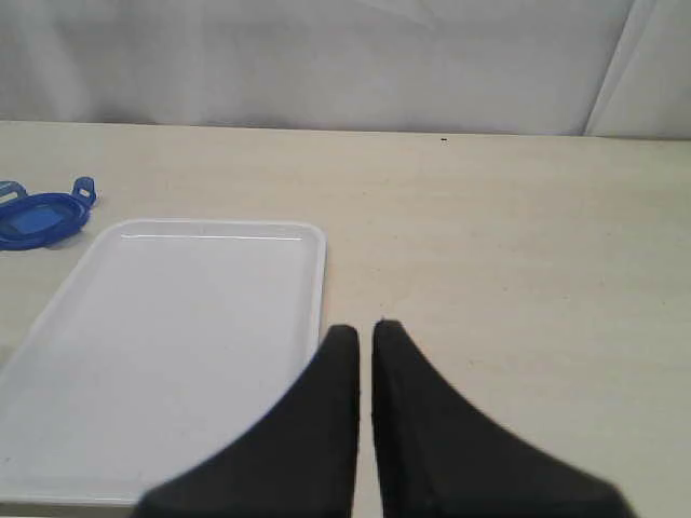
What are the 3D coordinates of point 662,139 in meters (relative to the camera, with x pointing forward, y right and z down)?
(0.707, 0.418, -0.131)

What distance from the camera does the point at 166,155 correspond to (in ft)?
2.129

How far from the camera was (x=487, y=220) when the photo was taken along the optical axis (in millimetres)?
533

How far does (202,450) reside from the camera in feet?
1.037

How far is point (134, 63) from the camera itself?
2.327 feet

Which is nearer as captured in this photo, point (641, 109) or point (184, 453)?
point (184, 453)

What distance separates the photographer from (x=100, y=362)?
0.372 meters

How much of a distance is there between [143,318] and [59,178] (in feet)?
0.921

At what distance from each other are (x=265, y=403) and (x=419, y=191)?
1.029 feet

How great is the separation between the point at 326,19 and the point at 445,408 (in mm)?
645

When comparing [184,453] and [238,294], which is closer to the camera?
[184,453]

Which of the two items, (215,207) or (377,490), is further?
(215,207)

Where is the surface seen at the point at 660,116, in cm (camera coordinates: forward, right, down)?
(68.4, 40.2, -15.7)

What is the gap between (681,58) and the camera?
0.640 metres

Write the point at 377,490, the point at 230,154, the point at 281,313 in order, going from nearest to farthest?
the point at 377,490, the point at 281,313, the point at 230,154

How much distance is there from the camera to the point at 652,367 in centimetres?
37.2

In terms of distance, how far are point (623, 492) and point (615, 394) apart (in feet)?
0.239

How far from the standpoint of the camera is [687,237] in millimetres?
510

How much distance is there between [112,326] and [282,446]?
375mm

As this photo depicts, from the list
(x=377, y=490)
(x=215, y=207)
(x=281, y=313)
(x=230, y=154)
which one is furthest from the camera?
(x=230, y=154)

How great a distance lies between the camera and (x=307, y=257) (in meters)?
0.476

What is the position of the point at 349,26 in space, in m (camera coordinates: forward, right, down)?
(0.655, 0.006, -0.261)

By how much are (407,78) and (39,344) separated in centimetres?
51.1
